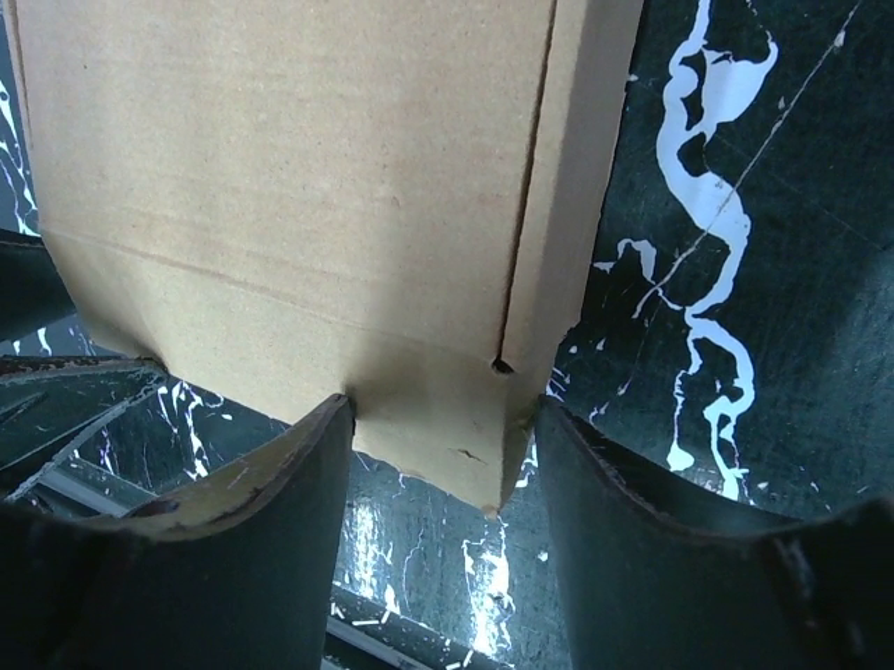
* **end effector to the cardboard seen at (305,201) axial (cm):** 3
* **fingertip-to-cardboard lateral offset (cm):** left 3
